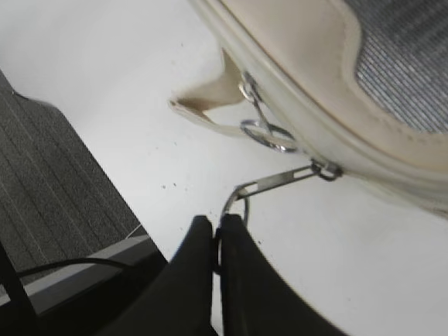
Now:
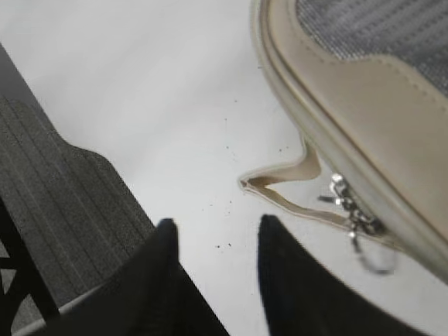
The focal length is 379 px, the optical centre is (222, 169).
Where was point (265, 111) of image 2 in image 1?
[200, 38]
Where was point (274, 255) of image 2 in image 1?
on the gripper
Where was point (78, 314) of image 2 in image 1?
on the gripper
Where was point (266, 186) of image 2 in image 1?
[201, 112]
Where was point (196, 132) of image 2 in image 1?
[134, 62]
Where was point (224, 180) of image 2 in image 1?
[159, 106]
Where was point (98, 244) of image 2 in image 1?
[70, 232]
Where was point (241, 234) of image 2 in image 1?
[174, 157]
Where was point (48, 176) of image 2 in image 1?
[19, 164]
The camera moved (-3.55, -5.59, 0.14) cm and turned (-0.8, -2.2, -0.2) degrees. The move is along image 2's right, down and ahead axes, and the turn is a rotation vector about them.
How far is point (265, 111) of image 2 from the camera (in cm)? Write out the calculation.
Same point in image 1: (200, 38)
Lens distortion: small
With the camera's turn undone = (200, 38) rotated by (0.8, 2.2, 0.2) degrees = (215, 32)
Disparity in y = 32 − 111 = -79 px
Pixels from centre = 32 − 169 = -137 px
Depth = (focal length × move down − pixels from centre × move ahead) ÷ disparity = (379 × (-5.59) − (-137) × 0.14) ÷ (-79) = (-2118.61 − (-19.18)) ÷ (-79) = -2099.43 ÷ (-79) = 26.6 cm
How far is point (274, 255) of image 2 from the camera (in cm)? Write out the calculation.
Same point in image 1: it moves with the camera, so can't triangulate
Depth ≈ 9.3 cm
